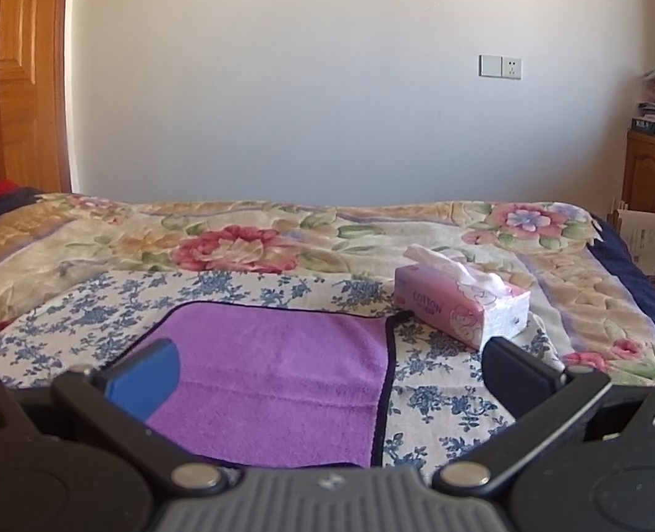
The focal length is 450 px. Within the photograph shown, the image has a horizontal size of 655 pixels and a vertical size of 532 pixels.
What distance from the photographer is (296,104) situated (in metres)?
1.760

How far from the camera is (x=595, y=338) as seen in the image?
54.2cm

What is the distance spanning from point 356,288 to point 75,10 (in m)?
2.063

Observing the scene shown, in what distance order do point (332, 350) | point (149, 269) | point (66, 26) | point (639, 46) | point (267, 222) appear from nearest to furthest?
point (332, 350), point (149, 269), point (267, 222), point (639, 46), point (66, 26)

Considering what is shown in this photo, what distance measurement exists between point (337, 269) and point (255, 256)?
0.536 ft

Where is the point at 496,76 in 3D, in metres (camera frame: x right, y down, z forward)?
(0.667, -0.738, 1.603)

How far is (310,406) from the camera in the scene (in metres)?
0.404

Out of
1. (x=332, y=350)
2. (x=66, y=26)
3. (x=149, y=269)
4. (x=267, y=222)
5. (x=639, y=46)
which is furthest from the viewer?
(x=66, y=26)

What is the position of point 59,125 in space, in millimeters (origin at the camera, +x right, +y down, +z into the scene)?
(-1284, -647, 1834)

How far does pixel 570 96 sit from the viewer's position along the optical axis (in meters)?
1.577

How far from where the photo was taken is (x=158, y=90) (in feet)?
5.951

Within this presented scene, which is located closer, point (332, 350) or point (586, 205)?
point (332, 350)

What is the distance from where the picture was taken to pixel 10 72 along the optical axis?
1.455 metres

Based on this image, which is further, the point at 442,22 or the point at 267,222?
the point at 442,22

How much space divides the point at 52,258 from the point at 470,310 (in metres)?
0.773

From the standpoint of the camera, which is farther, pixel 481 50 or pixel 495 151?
pixel 495 151

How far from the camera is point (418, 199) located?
1829 millimetres

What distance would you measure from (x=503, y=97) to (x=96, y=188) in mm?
1906

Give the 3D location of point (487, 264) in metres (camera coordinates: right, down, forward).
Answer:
(0.292, 0.000, 0.805)

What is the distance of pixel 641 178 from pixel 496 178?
620mm

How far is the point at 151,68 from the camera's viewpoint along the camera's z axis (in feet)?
5.843

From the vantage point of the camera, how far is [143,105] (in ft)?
6.062

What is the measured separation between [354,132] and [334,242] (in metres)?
0.959
